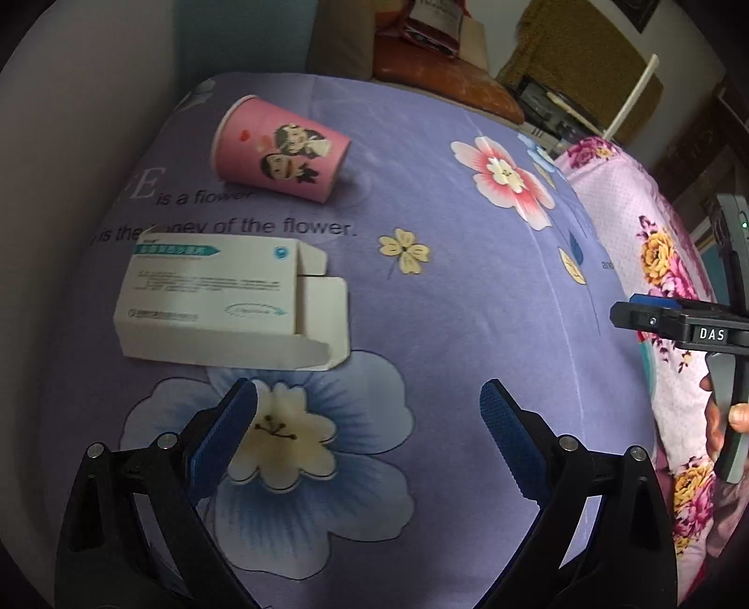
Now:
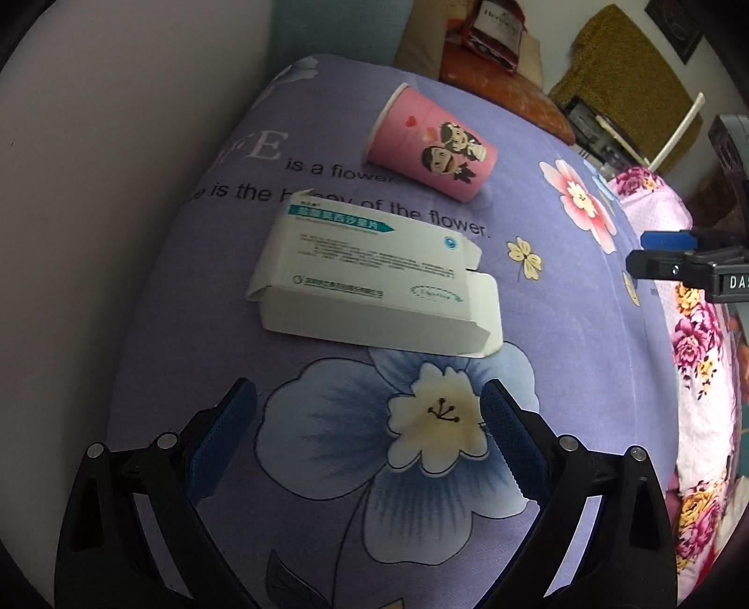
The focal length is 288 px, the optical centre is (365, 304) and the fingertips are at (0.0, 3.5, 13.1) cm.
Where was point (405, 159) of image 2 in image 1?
[248, 173]
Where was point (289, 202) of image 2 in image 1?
[136, 242]
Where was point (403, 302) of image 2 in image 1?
[216, 323]
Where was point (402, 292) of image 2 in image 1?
[217, 312]
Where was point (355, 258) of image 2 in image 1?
[177, 286]
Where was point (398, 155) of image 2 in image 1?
[242, 171]
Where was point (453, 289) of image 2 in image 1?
[276, 302]
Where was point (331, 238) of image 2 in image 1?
[161, 271]
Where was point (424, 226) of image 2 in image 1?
[253, 240]
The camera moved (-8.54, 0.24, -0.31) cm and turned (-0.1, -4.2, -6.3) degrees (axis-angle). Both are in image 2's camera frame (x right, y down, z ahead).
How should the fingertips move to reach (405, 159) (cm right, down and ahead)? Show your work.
Match in image 1: (248, 173)
Lens distortion: too large to triangulate
Depth ≈ 18.0 cm
Right of the camera ≈ 2.7 cm
Down from the camera ≈ -10.1 cm
Offset = (right, down, depth) - fingertips = (2.7, -10.1, 18.0) - (0.0, 3.5, 13.1) = (2.7, -13.6, 4.9) cm
Would closing now pinch that exact spot? no
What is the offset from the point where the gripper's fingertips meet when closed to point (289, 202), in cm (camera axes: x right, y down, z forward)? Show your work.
Match in image 1: (136, 242)
Lens distortion: too large to triangulate
Depth ≈ 14.7 cm
Right of the camera ≈ -4.2 cm
Down from the camera ≈ -5.6 cm
Offset = (right, down, depth) - fingertips = (-4.2, -5.6, 14.7) - (0.0, 3.5, 13.1) = (-4.2, -9.1, 1.6) cm
Would closing now pinch that exact spot? no
